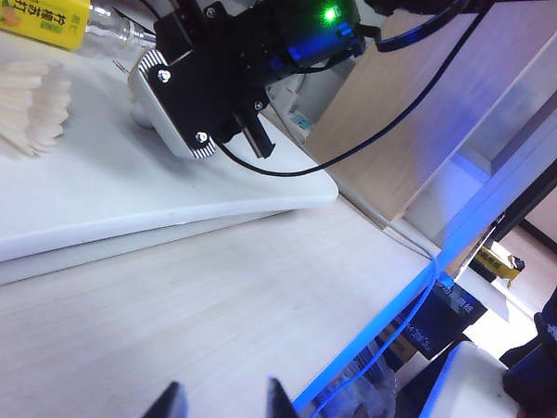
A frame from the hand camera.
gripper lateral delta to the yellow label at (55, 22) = 19.3 centimeters left
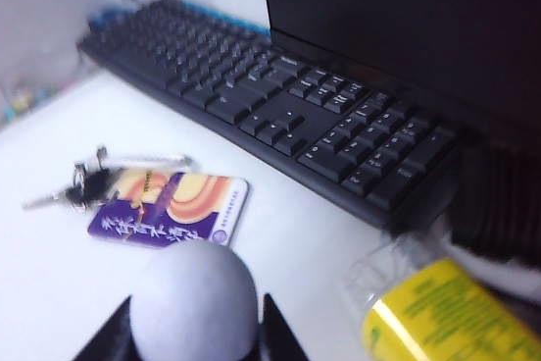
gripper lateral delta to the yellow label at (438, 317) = 8.9 centimeters right
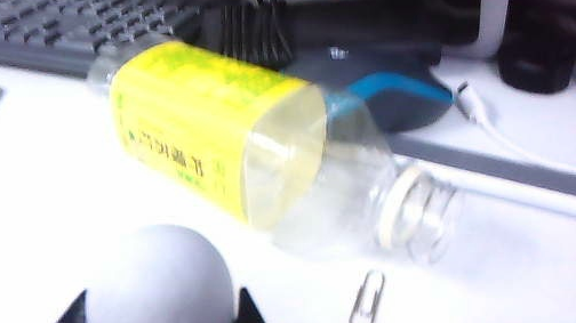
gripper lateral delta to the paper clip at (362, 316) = 5.8 centimeters right
